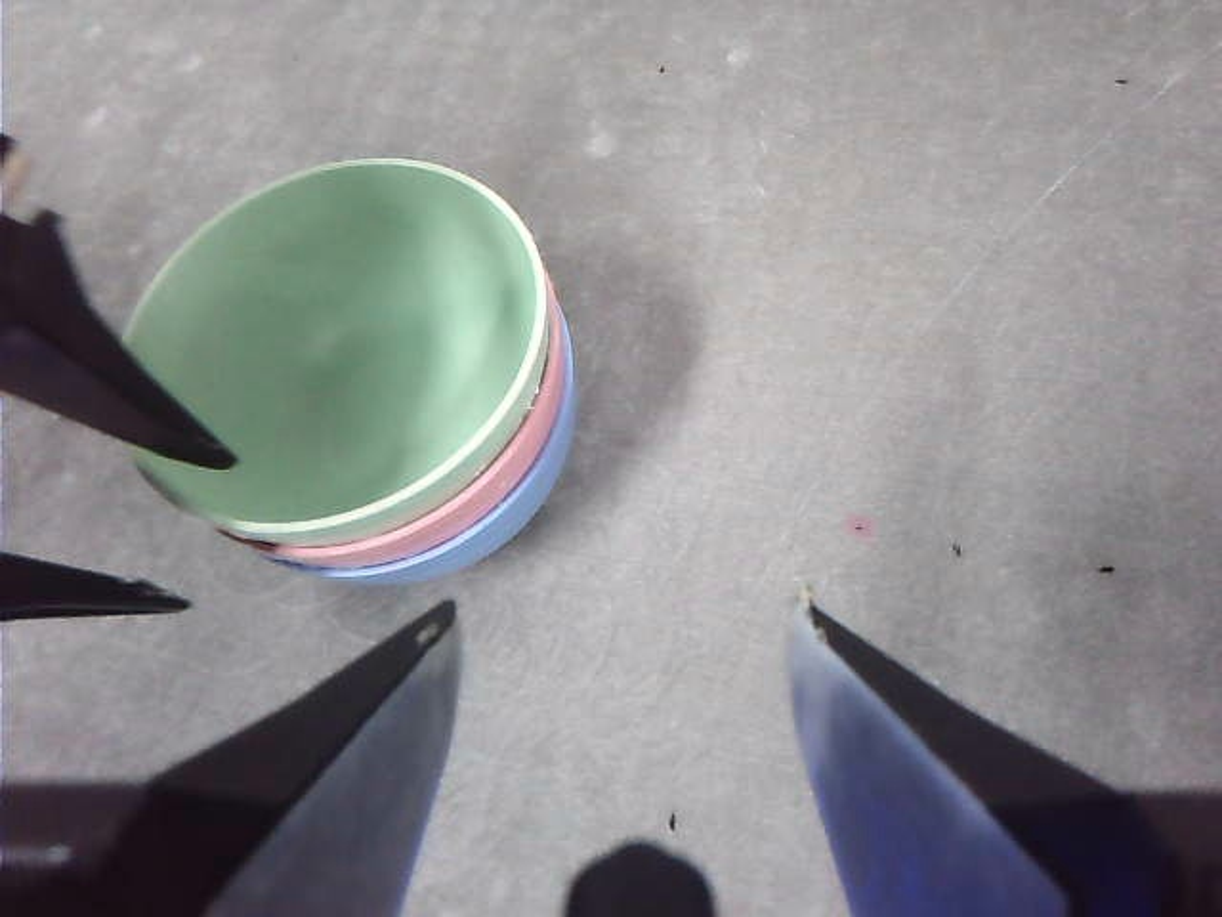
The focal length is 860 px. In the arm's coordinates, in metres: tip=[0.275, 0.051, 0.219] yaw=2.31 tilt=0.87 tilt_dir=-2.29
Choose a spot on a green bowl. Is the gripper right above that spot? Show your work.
Green bowl: pixel (335, 346)
Spot straight below the gripper: (695, 792)
Error right in the image ≈ -0.145 m
Error up in the image ≈ 0.172 m
Image right, in the arm's axes = (cos(yaw), sin(yaw)) = (cos(2.31), sin(2.31)) = (-0.674, 0.739)
Image up, in the arm's axes = (-sin(yaw), cos(yaw)) = (-0.739, -0.674)
Move = error right × image right + error up × image up = -0.145 × (-0.674, 0.739) + 0.172 × (-0.739, -0.674) = (-0.029, -0.223) m
New position = tip + move = (0.275, 0.051) + (-0.029, -0.223) = (0.246, -0.172) m
Length of the move = √((-0.029)² + (-0.223)²) = 0.225 m
Lined up (within 0.02 m)? 0.225 ≥ 0.02, so no
